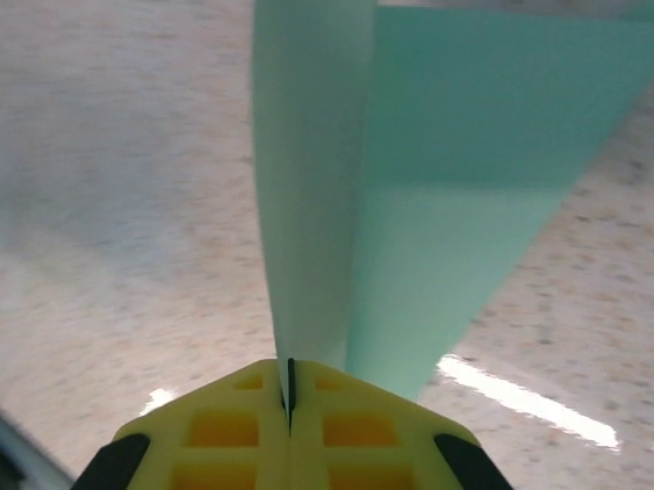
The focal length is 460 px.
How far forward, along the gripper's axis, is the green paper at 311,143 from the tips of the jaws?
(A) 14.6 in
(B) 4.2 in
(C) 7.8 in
B
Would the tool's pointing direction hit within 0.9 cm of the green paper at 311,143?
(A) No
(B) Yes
A
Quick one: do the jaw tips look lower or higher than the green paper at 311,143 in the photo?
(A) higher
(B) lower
B
